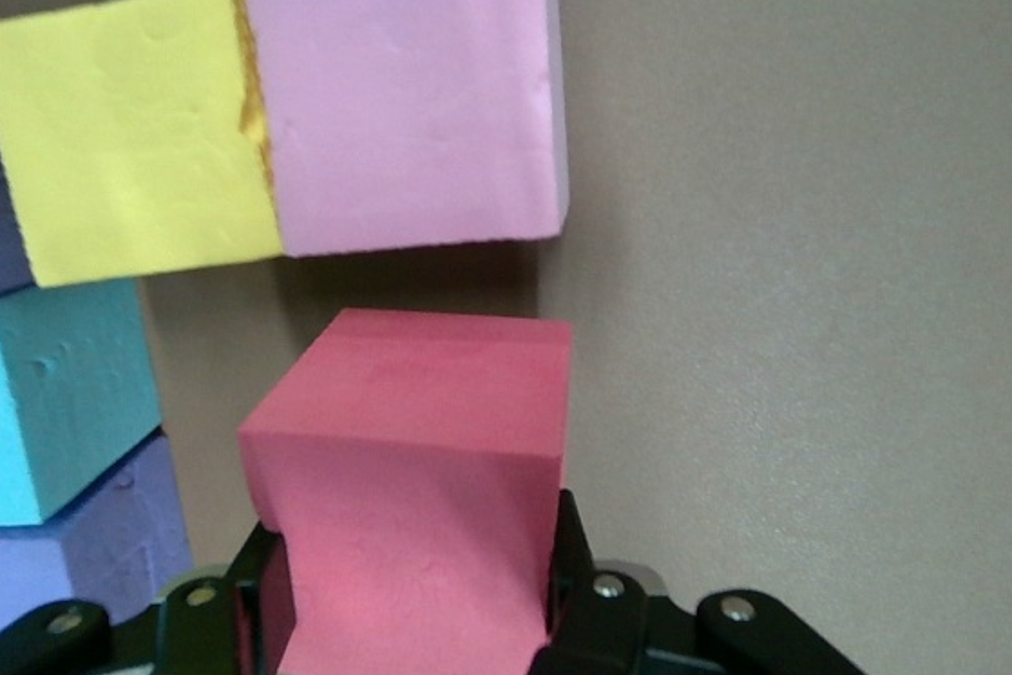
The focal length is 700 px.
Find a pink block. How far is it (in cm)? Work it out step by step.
Location: (402, 453)
Opposite edges: (251, 492), (555, 513)
Size in the image = √((555 − 251)² + (513 − 492)²) = 305 px
Physical size ≈ 5.7 cm
Depth = focal length × physical size ÷ size in the image = 700 × 5.7 ÷ 305 = 13.1 cm
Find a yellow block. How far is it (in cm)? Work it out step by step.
Location: (125, 102)
Opposite edges: (103, 4), (155, 272)
Size in the image = √((155 − 103)² + (272 − 4)²) = 273 px
Physical size ≈ 5.7 cm
Depth = focal length × physical size ÷ size in the image = 700 × 5.7 ÷ 273 = 14.6 cm
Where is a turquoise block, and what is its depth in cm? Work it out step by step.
Location: (20, 391)
Opposite edges: (7, 296), (27, 523)
Size in the image = √((27 − 7)² + (523 − 296)²) = 228 px
Physical size ≈ 5.8 cm
Depth = focal length × physical size ÷ size in the image = 700 × 5.8 ÷ 228 = 17.8 cm
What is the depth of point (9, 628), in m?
0.105
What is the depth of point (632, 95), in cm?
18.8
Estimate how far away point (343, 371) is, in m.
0.150
